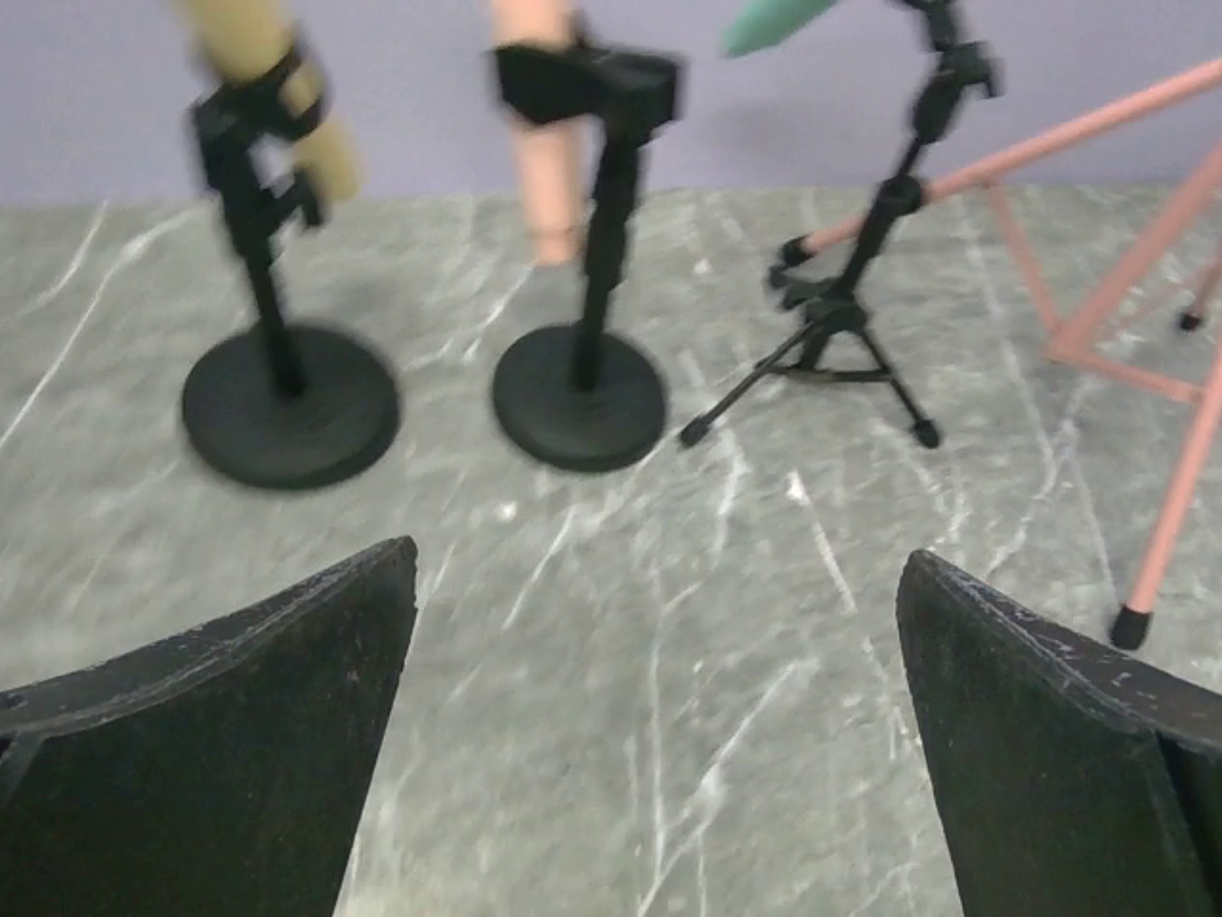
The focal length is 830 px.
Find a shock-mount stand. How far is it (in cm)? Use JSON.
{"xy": [289, 402], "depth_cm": 44.9}
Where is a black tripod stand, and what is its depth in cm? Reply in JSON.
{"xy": [835, 314], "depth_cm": 49.7}
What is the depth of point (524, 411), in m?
0.484
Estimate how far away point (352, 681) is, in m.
0.121
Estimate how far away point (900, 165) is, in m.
0.423
